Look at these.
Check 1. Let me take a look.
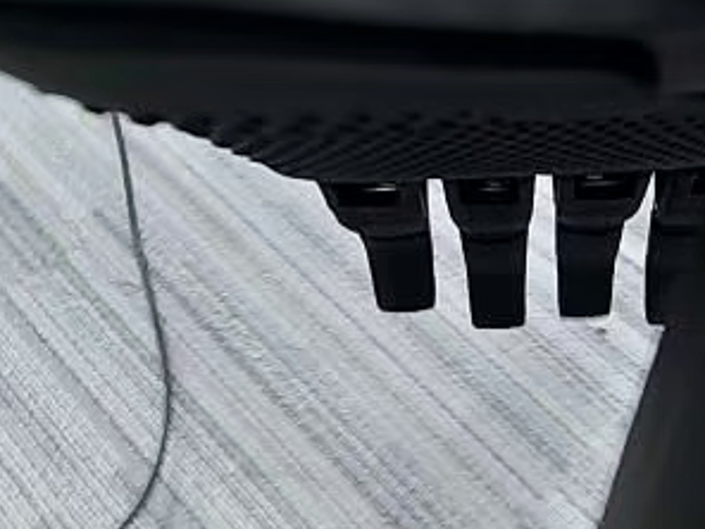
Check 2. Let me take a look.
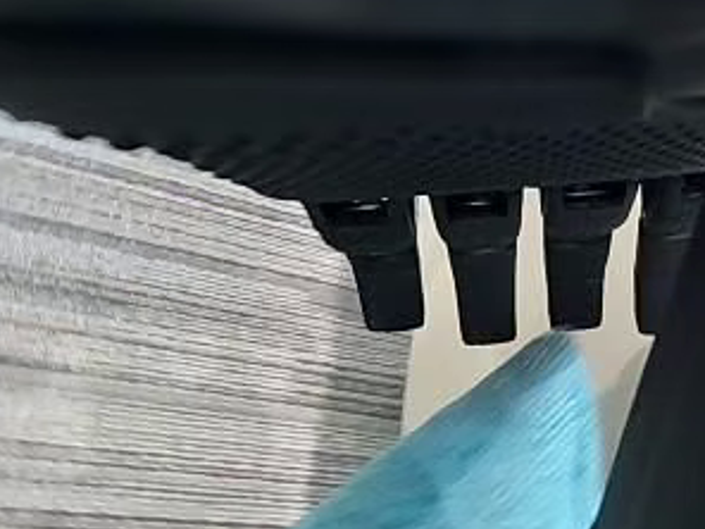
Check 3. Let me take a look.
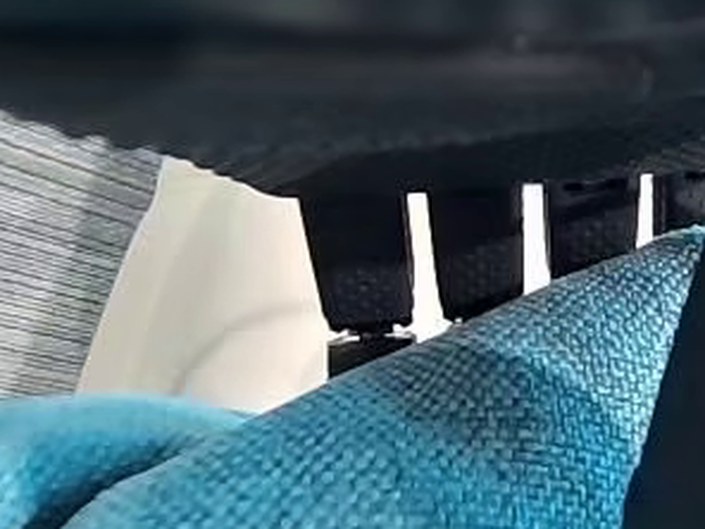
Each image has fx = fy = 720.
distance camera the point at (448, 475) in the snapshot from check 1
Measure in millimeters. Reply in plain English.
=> 676mm.
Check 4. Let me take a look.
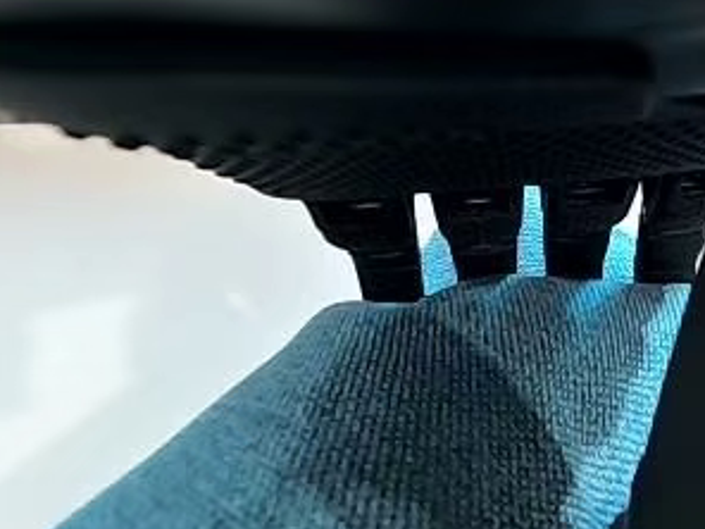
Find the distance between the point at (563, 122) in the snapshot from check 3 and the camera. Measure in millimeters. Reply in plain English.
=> I'd say 73mm.
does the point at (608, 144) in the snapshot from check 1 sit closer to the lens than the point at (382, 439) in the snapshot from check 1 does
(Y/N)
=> Y
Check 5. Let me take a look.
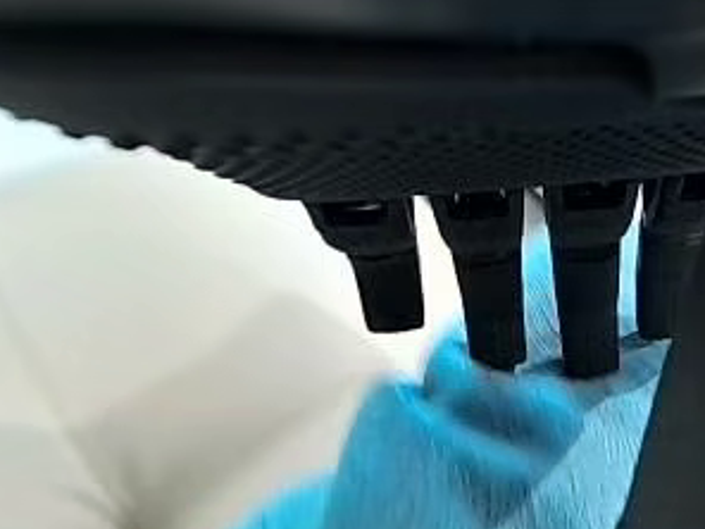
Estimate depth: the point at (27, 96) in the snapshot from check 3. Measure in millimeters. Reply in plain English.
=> Approximately 74mm.
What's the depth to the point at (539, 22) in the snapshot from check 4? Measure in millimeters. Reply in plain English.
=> Its depth is about 58mm.
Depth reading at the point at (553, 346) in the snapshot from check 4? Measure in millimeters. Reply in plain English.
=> It's about 106mm away.
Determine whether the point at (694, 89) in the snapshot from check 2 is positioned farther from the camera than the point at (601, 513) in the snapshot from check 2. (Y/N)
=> N
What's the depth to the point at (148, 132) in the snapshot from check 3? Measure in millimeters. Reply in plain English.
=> Around 78mm.
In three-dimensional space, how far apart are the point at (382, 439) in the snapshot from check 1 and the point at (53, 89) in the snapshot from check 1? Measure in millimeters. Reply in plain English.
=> I'd say 657mm.
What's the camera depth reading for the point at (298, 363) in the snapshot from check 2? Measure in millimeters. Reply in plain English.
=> It's about 551mm away.
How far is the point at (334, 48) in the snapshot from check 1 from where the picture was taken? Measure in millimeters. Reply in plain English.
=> That's 64mm.
